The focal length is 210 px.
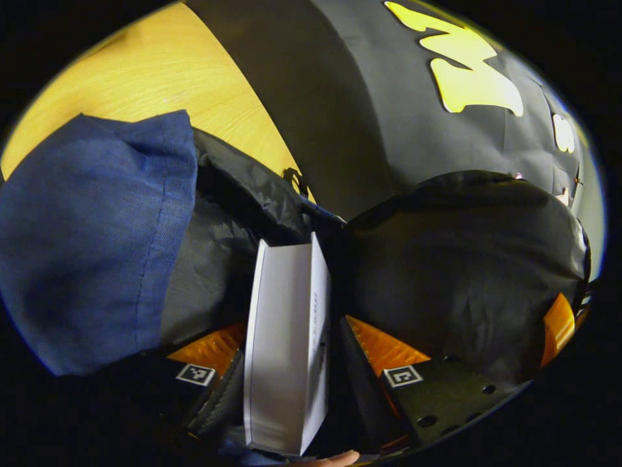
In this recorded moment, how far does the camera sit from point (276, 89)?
27.9cm

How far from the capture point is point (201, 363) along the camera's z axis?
0.209 ft

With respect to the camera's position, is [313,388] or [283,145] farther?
[283,145]

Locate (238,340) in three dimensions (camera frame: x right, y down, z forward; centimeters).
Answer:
(-4.0, 6.7, 9.7)

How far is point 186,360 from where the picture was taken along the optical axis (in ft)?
0.200

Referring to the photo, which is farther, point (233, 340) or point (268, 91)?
point (268, 91)

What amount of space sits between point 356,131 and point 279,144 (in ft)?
0.498

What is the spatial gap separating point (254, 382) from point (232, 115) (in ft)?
0.963

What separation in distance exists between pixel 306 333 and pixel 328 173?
402 mm

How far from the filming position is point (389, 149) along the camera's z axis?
37.2 centimetres

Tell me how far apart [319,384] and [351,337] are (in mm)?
36

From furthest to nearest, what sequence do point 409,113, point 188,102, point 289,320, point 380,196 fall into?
point 380,196, point 409,113, point 188,102, point 289,320

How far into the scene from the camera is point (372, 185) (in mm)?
449

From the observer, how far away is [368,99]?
11.66 inches

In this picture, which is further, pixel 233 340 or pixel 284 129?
pixel 284 129

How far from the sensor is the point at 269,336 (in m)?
0.089

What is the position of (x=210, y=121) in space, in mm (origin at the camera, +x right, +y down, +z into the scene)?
(-104, -134, 170)

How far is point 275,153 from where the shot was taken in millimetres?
327

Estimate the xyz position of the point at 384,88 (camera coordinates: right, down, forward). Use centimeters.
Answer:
(13.6, -30.0, 27.2)

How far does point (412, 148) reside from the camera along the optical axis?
0.365m

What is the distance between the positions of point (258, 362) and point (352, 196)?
45.0cm

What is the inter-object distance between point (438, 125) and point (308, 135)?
286mm

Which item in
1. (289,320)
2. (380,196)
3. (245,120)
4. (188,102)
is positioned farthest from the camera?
(380,196)
